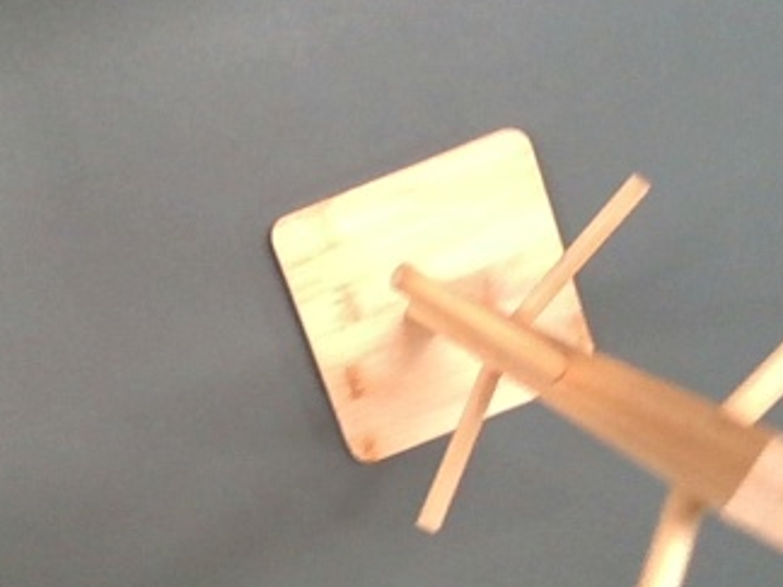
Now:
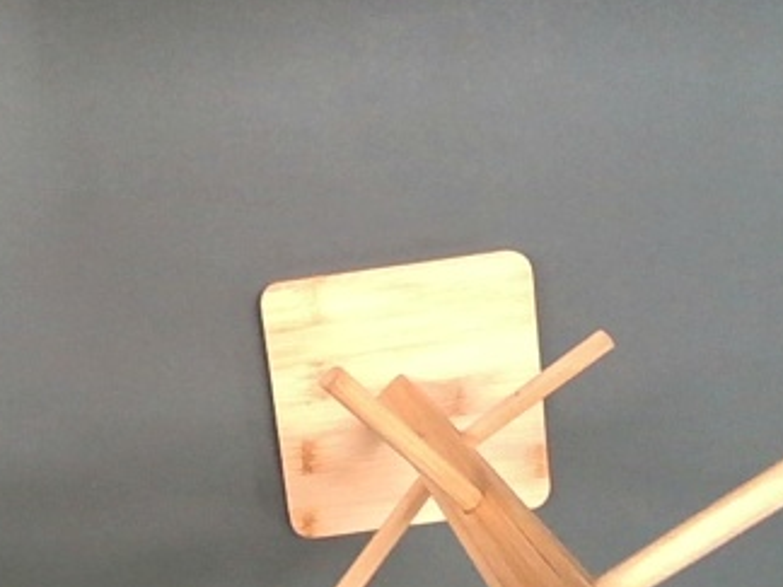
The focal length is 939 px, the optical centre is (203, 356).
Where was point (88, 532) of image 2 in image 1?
[152, 510]
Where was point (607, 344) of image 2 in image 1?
[643, 187]
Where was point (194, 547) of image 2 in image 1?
[261, 499]
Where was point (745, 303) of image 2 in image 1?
[743, 128]
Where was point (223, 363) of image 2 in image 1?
[247, 310]
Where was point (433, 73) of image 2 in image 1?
out of view
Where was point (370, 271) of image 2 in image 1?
[373, 183]
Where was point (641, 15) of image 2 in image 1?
out of view
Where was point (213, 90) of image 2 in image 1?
[175, 39]
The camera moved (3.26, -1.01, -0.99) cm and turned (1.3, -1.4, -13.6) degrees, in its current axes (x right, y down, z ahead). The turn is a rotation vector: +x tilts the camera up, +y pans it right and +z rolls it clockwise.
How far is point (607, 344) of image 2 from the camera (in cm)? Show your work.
In image 1: (643, 187)
Lens distortion: small
Corrected for the turn = (643, 187) rotated by (-1.3, 1.4, 13.6) degrees = (695, 319)
Parallax in x = 695 - 607 = 88 px
Pixels from centre = 695 - 203 = 492 px
Depth = (focal length * move right - pixels from centre * move ahead) / parallax = (939 * 3.26 - 492 * (-0.99)) / 88 = (3061.14 - (-487.08)) / 88 = 3548.22 / 88 = 40.3 cm
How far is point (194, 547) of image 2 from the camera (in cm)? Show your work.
In image 1: (261, 499)
Lens distortion: small
Corrected for the turn = (261, 499) rotated by (-1.3, 1.4, 13.6) degrees = (246, 533)
Parallax in x = 246 - 194 = 52 px
Pixels from centre = 246 - 203 = 43 px
Depth = (focal length * move right - pixels from centre * move ahead) / parallax = (939 * 3.26 - 43 * (-0.99)) / 52 = (3061.14 - (-42.57)) / 52 = 3103.71 / 52 = 59.7 cm
